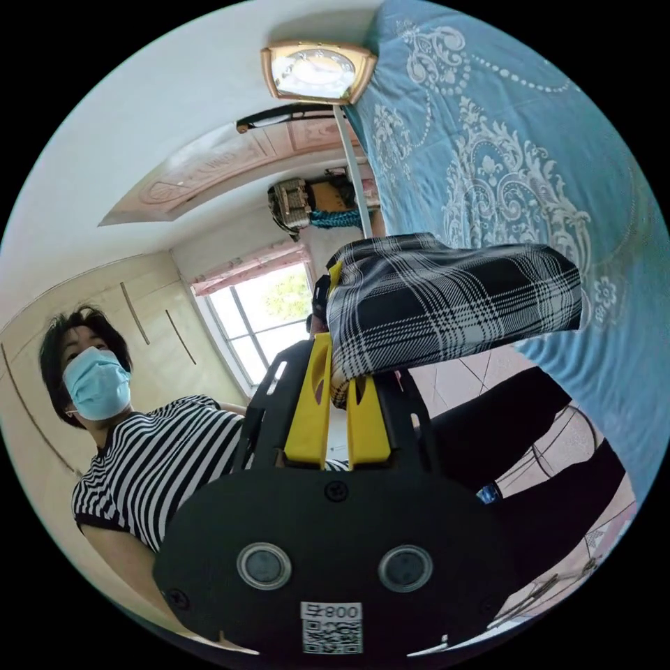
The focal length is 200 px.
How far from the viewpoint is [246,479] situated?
0.148ft

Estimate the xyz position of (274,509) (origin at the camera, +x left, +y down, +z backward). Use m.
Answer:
(0.015, 0.044, -0.039)

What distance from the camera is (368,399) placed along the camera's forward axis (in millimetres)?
78

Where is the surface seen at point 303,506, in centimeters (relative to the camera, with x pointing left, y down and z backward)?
(0.8, 4.3, -4.0)

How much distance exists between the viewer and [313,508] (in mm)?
40

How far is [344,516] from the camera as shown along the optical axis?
38 millimetres

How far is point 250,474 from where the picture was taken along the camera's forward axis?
0.047 metres

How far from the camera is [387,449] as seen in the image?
60mm

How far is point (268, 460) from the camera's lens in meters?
0.056

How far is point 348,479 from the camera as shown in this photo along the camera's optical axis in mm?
47

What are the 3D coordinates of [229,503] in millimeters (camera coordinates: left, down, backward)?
(28, 45, -38)

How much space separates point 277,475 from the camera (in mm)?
47

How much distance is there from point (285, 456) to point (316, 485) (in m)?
0.018
